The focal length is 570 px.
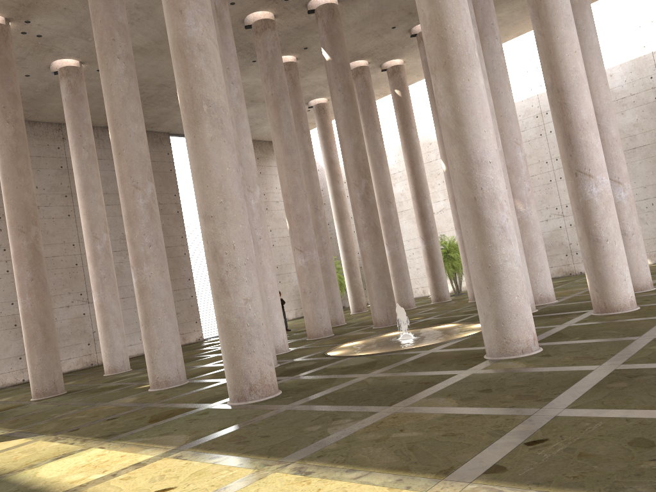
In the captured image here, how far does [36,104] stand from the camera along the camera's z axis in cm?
2203

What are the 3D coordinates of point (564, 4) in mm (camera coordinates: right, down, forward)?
(4803, -4894, 11528)

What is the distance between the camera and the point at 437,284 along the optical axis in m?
23.7

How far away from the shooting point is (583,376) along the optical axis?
657cm

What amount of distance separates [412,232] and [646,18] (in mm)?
14036

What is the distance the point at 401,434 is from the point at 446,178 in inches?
652

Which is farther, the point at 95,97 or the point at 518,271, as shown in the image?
the point at 95,97

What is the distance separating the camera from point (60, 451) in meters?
7.78

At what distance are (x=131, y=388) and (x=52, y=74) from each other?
484 inches

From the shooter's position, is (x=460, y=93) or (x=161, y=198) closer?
(x=460, y=93)

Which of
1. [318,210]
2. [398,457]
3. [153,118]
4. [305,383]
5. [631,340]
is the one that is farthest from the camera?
[153,118]

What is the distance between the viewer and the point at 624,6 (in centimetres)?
2283

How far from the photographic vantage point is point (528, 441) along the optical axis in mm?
4701

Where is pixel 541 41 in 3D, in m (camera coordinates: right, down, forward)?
(4.41, -4.21, 11.73)

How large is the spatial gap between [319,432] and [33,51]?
17.0 meters

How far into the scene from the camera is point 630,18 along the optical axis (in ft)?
74.6

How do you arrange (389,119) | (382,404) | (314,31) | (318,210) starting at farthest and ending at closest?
1. (389,119)
2. (318,210)
3. (314,31)
4. (382,404)

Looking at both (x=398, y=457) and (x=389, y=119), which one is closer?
(x=398, y=457)

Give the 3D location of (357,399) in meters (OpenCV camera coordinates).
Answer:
(0.40, 2.05, 7.59)

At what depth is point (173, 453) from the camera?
21.4 feet

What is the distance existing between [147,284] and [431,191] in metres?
19.8

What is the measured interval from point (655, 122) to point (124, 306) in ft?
76.6

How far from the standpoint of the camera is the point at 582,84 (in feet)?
37.5
